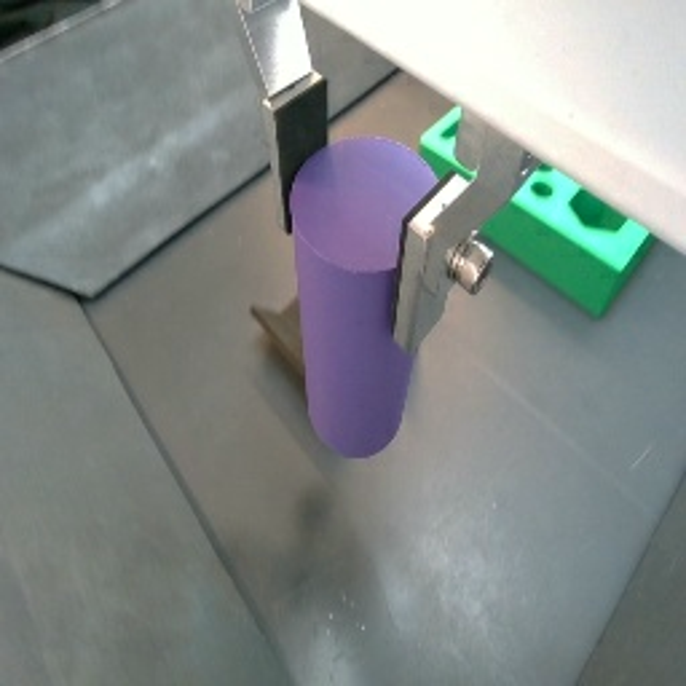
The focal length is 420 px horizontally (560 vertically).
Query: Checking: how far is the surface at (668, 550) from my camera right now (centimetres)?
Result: That's 28.1 centimetres.
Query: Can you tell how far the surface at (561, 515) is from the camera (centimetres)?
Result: Depth: 31.5 centimetres.
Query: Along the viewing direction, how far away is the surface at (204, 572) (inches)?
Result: That's 11.7 inches.
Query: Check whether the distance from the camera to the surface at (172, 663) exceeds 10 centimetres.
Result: yes
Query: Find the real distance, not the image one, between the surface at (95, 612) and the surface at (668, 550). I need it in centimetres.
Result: Roughly 36.8 centimetres in a straight line.
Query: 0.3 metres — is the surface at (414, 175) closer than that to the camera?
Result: yes
